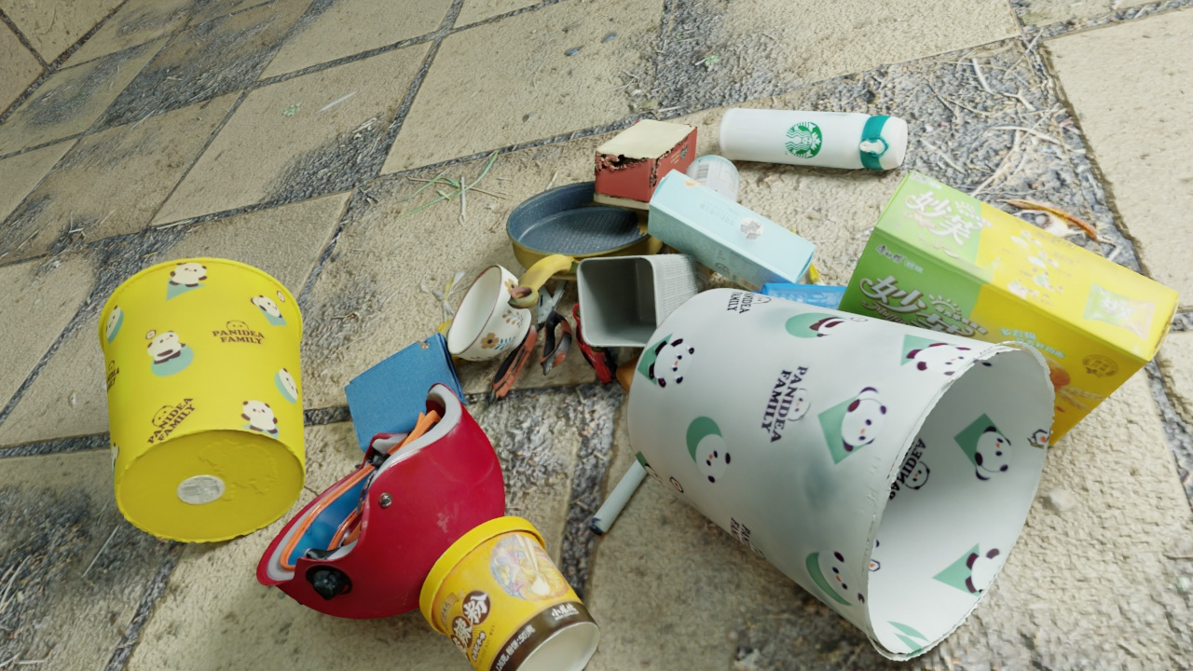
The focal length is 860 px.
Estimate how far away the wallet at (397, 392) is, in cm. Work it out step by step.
Opposite edges: (352, 419), (454, 366)
True size ≈ 13.3 cm
Size in the image = √((454 − 352)² + (419 − 366)²) = 115 px
Distance from the camera = focal length × true size ÷ size in the image = 860 × 13.3 ÷ 115 = 99.5 cm
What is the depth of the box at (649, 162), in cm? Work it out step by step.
Opposite edges: (595, 158), (695, 158)
True size ≈ 12.4 cm
Size in the image = 695 − 595 = 100 px
Distance from the camera = focal length × true size ÷ size in the image = 860 × 12.4 ÷ 100 = 106.6 cm
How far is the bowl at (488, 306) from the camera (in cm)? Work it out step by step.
Opposite edges: (511, 272), (457, 358)
True size ≈ 11.5 cm
Size in the image = √((511 − 457)² + (358 − 272)²) = 102 px
Distance from the camera = focal length × true size ÷ size in the image = 860 × 11.5 ÷ 102 = 97.0 cm
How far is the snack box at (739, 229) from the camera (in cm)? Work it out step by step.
Opposite edges: (651, 195), (805, 277)
True size ≈ 18.3 cm
Size in the image = √((805 − 651)² + (277 − 195)²) = 174 px
Distance from the camera = focal length × true size ÷ size in the image = 860 × 18.3 ÷ 174 = 90.4 cm
